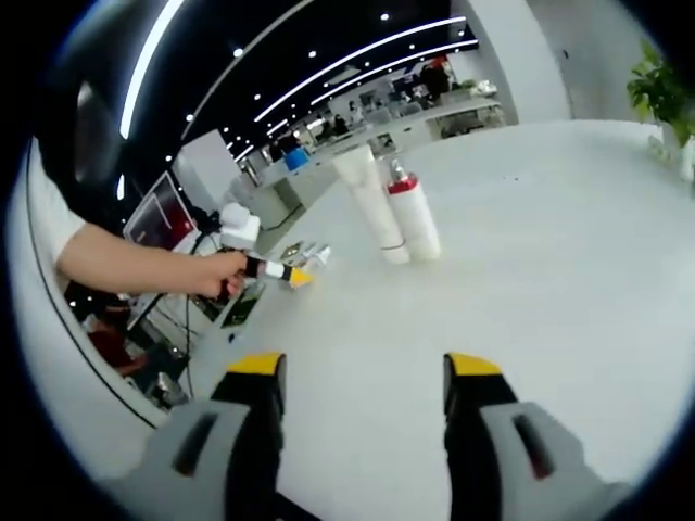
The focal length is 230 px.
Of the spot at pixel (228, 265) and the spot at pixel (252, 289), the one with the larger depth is the spot at pixel (252, 289).
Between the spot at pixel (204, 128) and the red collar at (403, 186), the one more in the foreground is the red collar at (403, 186).
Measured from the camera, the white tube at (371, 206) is 304 mm away.
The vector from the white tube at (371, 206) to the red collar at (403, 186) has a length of 56 mm.
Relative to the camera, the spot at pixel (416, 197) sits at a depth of 273 mm.
